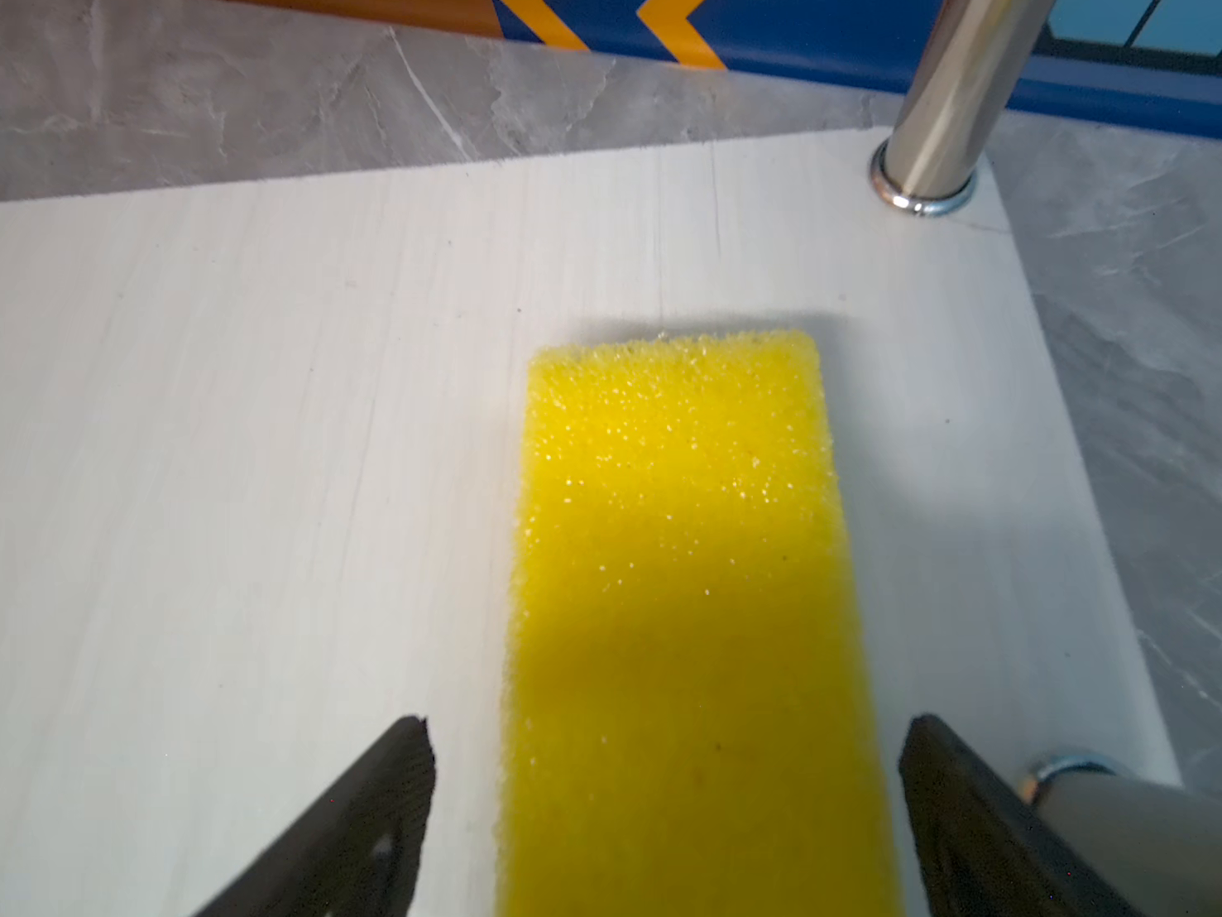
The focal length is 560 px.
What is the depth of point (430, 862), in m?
0.113
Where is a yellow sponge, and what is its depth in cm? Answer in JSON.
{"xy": [673, 506], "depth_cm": 11.5}
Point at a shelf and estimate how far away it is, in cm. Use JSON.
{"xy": [243, 419], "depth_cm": 15.3}
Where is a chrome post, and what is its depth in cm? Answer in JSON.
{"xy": [956, 75], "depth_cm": 13.5}
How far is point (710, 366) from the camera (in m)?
0.126
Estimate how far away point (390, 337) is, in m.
0.160
